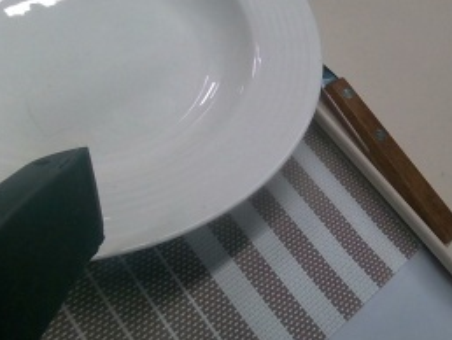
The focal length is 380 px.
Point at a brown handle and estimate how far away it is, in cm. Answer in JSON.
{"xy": [381, 148], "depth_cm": 18.7}
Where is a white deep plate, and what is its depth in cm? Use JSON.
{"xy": [162, 76], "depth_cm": 18.2}
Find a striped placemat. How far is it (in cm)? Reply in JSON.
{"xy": [195, 318], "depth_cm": 14.6}
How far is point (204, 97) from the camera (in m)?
0.180
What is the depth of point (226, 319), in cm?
14.9
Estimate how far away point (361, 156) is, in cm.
19.1
